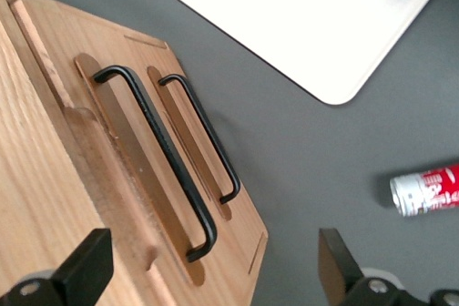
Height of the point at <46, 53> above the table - 31.8 centimetres
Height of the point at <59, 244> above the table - 33.3 centimetres
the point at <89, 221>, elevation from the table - 33.5 centimetres
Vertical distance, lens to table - 53.0 centimetres
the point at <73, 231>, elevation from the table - 33.4 centimetres
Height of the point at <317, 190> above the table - 0.0 centimetres
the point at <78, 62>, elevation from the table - 29.0 centimetres
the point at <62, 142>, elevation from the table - 33.5 centimetres
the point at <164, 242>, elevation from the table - 29.6 centimetres
